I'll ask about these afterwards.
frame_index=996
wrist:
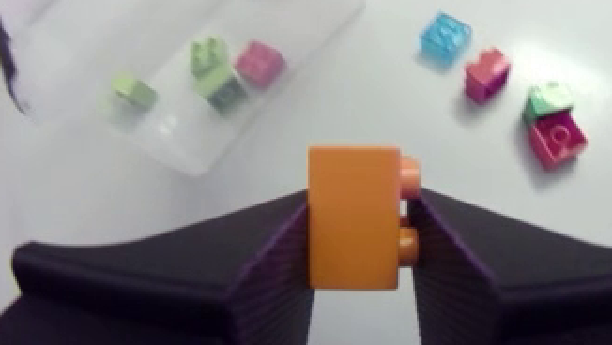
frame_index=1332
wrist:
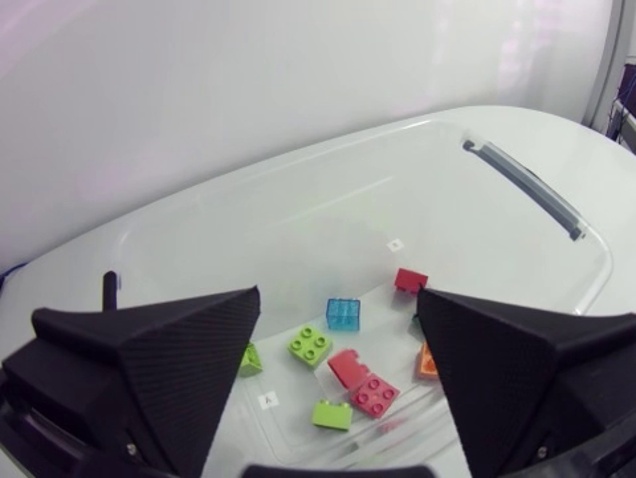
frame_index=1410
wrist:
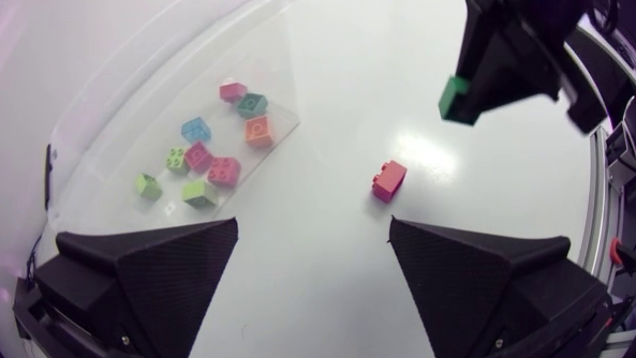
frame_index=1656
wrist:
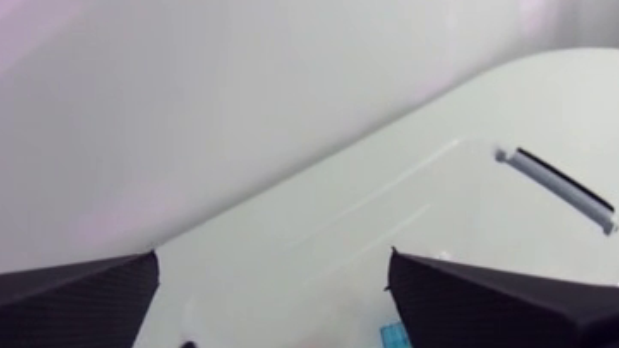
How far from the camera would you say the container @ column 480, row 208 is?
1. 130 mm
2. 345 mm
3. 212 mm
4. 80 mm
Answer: 2.
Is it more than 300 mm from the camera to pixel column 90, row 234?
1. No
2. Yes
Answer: 2.
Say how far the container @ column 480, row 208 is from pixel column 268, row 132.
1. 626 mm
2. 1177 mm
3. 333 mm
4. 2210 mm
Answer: 3.
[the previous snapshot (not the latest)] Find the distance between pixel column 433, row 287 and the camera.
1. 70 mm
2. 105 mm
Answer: 1.
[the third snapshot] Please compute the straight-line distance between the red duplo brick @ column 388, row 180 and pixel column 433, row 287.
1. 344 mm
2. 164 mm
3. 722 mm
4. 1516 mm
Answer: 2.
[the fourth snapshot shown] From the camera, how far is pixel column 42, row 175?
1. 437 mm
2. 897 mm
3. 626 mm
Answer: 1.
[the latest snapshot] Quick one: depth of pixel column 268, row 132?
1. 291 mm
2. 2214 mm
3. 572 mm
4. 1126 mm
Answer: 3.
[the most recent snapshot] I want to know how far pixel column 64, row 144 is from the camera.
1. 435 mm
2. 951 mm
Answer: 1.
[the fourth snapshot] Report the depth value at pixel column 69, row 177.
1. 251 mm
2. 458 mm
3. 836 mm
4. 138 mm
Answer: 2.
